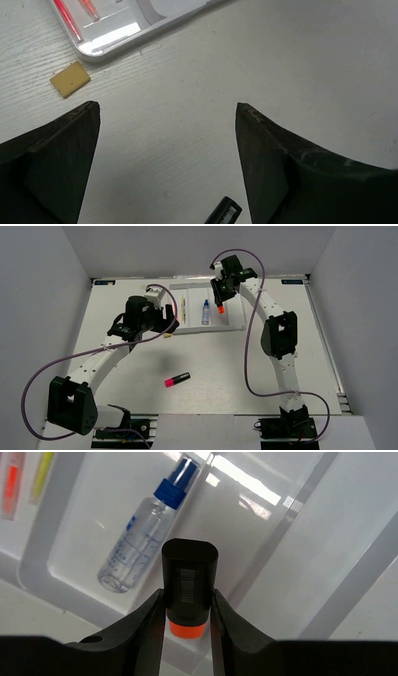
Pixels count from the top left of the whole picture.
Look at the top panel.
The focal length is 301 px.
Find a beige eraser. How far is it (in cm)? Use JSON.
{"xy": [70, 79], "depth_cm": 28.9}
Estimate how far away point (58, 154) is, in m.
0.10
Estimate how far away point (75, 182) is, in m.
0.12
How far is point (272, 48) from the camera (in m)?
0.37
